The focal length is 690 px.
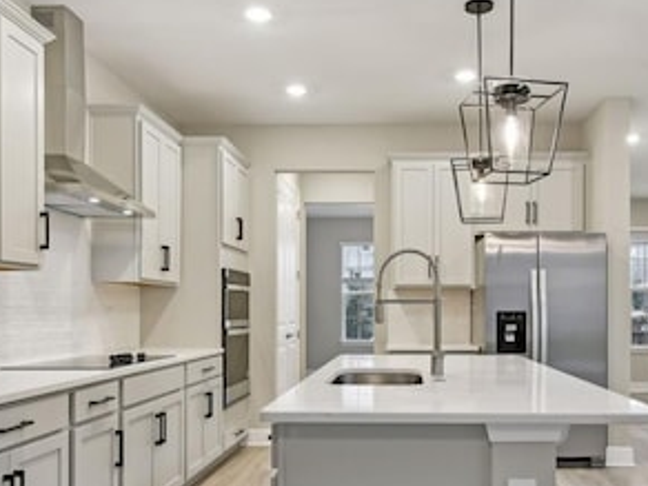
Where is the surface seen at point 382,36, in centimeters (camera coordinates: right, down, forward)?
(35, -117, 407)

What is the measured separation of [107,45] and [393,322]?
2998 mm

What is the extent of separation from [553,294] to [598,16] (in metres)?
2.09

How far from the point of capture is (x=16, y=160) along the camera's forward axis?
10.1 ft

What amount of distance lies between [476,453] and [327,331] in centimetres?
804

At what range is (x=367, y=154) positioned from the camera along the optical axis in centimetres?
602

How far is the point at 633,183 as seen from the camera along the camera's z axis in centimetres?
841

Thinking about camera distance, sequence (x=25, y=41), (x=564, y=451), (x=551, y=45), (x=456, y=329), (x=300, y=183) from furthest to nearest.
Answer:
(x=300, y=183) > (x=456, y=329) > (x=564, y=451) > (x=551, y=45) > (x=25, y=41)

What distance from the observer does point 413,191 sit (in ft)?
18.4

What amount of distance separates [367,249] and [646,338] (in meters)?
4.15

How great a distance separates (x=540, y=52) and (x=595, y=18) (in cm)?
54

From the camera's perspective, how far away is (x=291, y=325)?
664 centimetres

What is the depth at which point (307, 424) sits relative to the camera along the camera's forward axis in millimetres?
1939

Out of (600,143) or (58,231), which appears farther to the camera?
(600,143)

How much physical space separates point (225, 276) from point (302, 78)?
5.08 feet

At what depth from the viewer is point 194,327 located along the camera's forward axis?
5.19 metres

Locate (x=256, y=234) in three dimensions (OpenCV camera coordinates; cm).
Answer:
(-55, -6, 604)

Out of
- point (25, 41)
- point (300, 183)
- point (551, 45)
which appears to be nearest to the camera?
point (25, 41)

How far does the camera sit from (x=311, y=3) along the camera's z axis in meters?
3.67

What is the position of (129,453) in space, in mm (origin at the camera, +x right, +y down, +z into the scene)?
(-940, 1043, 3444)

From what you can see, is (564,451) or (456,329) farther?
(456,329)

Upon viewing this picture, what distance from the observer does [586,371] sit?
4949mm

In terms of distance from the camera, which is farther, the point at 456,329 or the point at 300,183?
the point at 300,183
